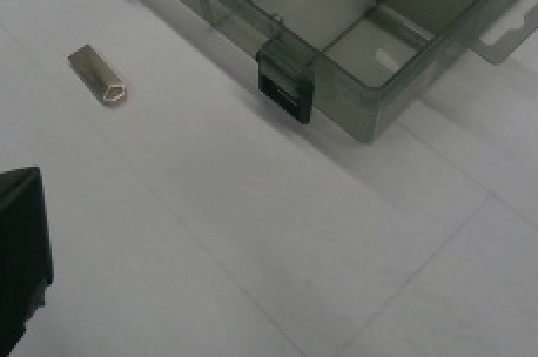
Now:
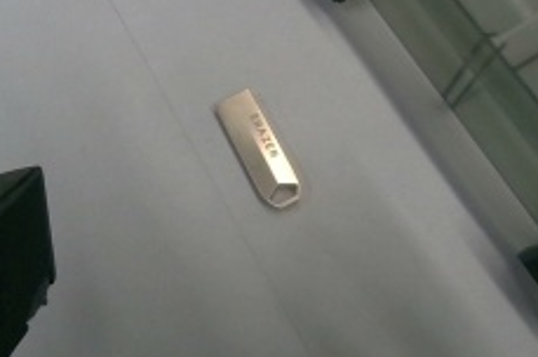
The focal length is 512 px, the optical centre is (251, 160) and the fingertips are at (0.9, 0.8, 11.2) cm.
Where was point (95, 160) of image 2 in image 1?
out of view
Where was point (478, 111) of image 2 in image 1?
[230, 25]
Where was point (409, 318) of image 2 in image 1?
[201, 142]
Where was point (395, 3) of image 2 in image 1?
out of view
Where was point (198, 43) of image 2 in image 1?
[55, 29]
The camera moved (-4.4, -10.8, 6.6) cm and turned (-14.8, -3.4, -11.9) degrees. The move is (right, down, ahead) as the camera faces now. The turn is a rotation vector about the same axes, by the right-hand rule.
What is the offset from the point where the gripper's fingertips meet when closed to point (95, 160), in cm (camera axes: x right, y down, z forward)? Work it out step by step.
Same point in image 1: out of view, so can't triangulate
Estimated depth ≈ 16.1 cm
Right of the camera = (x - centre x) × depth / focal length = (95 - 251) × 16.1 / 512 = -4.9 cm
Down from the camera = (y - centre y) × depth / focal length = (160 - 160) × 16.1 / 512 = 0.0 cm
Offset = (right, down, depth) - fingertips = (-4.9, 0.0, 16.1) - (0.9, 0.8, 11.2) = (-5.8, -0.8, 4.9) cm
Is that point where the fingertips would close? no
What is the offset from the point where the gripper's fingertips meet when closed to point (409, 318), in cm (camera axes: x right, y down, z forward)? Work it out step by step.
Same point in image 1: (201, 142)
Lens distortion: small
With the camera's turn undone = (201, 142) rotated by (14.8, 3.4, 11.9) degrees = (249, -1)
Disparity in y = -1 - 318 = -319 px
Pixels from centre = -1 - 160 = -161 px
Depth = (focal length × move down - pixels from centre × move ahead) / disparity = (512 × (-10.8) - (-161) × 6.6) / (-319) = (-5529.6 - (-1062.6)) / (-319) = -4467 / (-319) = 14.0 cm
Right of the camera = (x - centre x) × depth / focal length = (409 - 251) × 14.0 / 512 = 4.3 cm
Down from the camera = (y - centre y) × depth / focal length = (318 - 160) × 14.0 / 512 = 4.3 cm
Offset = (right, down, depth) - fingertips = (4.3, 4.3, 14.0) - (0.9, 0.8, 11.2) = (3.4, 3.5, 2.8) cm
Is that point where the fingertips would close? no
